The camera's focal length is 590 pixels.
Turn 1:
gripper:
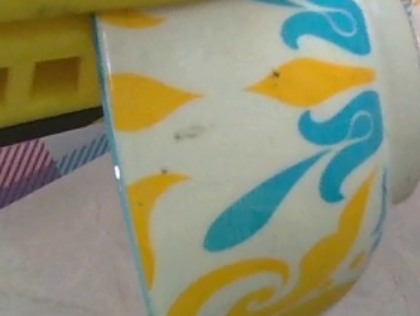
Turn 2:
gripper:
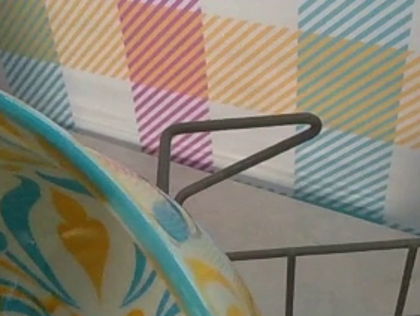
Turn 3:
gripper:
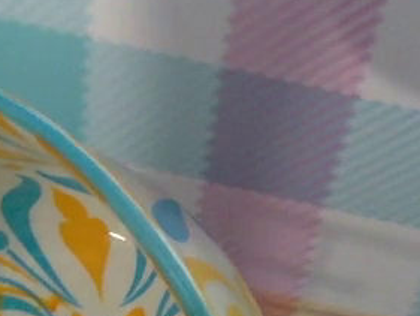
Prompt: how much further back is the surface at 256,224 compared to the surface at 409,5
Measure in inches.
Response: The surface at 256,224 is farther by 3.8 inches.

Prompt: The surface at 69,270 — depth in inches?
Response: It's 5.0 inches away.

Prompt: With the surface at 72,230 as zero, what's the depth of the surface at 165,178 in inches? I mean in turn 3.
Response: It's 11.8 inches deeper.

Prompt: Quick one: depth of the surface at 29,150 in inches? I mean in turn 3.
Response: Close to 3.8 inches.

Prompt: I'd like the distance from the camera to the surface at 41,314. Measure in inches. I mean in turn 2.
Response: Depth: 5.3 inches.

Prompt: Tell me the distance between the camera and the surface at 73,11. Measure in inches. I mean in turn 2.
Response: Around 22.3 inches.

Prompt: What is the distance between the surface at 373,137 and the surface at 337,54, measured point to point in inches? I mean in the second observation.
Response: Just about 3.1 inches.

